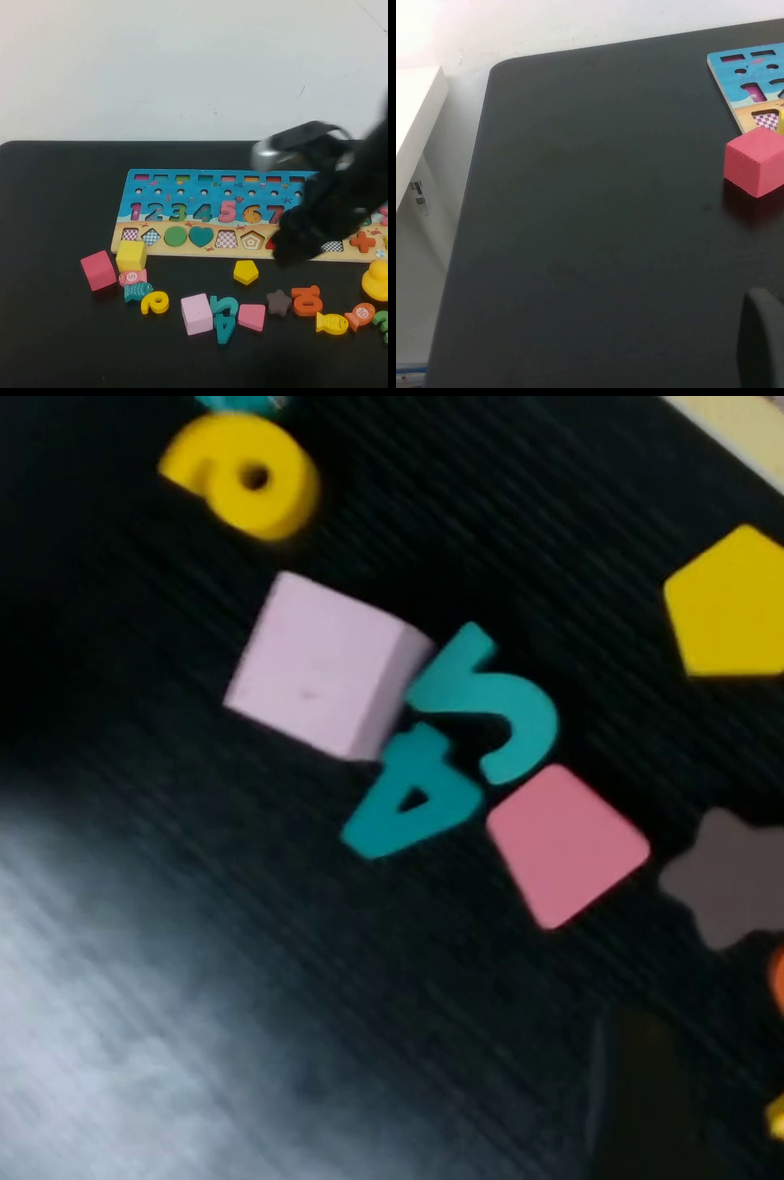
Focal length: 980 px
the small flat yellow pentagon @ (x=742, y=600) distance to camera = 23.2 centimetres.
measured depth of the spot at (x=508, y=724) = 25.1 centimetres.
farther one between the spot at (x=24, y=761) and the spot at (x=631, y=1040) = The spot at (x=24, y=761).
